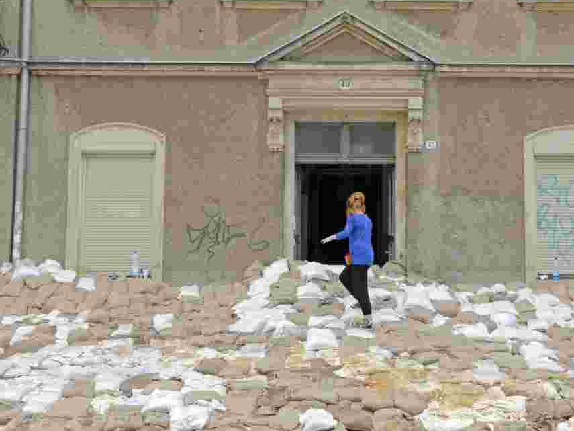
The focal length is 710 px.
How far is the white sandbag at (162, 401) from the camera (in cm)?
618.0
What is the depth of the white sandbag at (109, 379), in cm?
668.8
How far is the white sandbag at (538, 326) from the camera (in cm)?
893.8
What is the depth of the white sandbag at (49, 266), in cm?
1048.4
